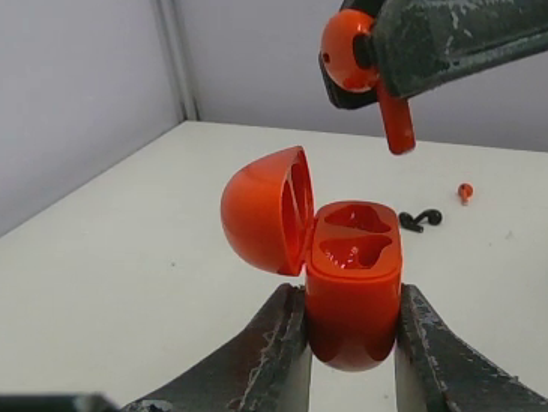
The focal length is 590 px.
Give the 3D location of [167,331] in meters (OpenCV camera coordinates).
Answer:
(-0.088, 0.106, 0.508)

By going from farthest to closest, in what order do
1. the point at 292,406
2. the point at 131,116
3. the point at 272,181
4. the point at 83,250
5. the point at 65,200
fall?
the point at 131,116
the point at 65,200
the point at 83,250
the point at 272,181
the point at 292,406

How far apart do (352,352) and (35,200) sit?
71.9cm

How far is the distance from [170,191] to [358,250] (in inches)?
25.07

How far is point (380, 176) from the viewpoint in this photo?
2.286ft

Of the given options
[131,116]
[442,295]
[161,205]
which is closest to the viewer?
[442,295]

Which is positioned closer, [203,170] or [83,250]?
[83,250]

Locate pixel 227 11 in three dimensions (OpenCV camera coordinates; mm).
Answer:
(-65, -280, 875)

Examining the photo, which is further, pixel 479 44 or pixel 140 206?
pixel 140 206

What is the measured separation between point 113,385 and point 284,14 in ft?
1.85

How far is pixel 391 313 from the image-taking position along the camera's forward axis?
121 millimetres

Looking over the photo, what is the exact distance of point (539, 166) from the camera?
66.2cm

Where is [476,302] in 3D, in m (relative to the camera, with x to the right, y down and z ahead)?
(0.170, 0.081, 0.475)

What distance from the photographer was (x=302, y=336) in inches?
4.61

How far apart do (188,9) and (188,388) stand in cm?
88.8

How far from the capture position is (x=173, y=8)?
0.91m

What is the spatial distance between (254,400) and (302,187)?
0.07m

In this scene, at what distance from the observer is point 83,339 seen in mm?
517

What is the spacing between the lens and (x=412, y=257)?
21.47 inches

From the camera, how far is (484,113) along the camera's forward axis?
2.486 ft

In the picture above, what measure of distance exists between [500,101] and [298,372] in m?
0.71

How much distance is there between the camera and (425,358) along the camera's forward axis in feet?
0.30

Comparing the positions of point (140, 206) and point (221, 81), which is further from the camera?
point (221, 81)
